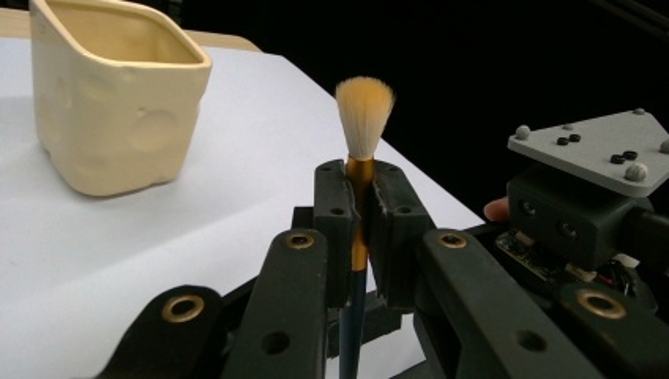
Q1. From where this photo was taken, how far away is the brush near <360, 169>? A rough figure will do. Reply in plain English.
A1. It's about 10 cm away.

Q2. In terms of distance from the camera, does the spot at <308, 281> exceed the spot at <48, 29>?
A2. no

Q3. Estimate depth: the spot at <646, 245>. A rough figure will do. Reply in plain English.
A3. The depth is 12 cm.

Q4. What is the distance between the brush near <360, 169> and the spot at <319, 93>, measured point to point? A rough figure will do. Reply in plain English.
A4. Best guess: 50 cm.

